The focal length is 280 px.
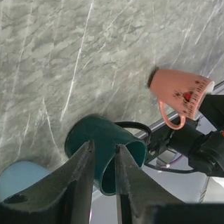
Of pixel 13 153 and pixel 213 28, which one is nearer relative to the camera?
pixel 13 153

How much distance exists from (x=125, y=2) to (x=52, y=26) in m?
0.112

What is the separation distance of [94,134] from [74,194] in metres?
0.288

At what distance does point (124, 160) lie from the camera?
115 millimetres

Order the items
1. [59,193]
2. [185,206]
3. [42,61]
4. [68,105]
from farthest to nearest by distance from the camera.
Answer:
[68,105], [42,61], [59,193], [185,206]

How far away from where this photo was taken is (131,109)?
18.64 inches

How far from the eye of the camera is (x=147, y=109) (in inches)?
20.09

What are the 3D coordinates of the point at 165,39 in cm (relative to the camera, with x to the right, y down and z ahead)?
(8.8, -11.9, 45.4)

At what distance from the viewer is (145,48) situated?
0.427 meters

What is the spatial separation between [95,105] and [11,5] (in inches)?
7.25

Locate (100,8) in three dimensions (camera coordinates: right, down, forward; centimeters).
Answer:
(-1.4, -12.6, 33.5)

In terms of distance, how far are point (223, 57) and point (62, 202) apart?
65.6 centimetres

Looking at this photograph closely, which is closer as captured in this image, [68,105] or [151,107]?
[68,105]

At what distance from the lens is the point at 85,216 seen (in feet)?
0.344

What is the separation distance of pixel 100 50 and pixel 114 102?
0.097 m

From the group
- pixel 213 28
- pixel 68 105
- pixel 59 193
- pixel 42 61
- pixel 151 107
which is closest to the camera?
pixel 59 193

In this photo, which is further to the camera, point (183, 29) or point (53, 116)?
point (183, 29)

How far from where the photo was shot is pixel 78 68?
0.353 metres

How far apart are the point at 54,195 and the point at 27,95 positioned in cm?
25.5

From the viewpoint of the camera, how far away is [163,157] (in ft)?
2.104

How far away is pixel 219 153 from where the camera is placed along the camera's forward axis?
49.2cm

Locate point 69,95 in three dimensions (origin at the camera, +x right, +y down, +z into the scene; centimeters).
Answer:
(-5.5, -2.1, 36.3)

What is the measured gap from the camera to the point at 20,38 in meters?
0.282
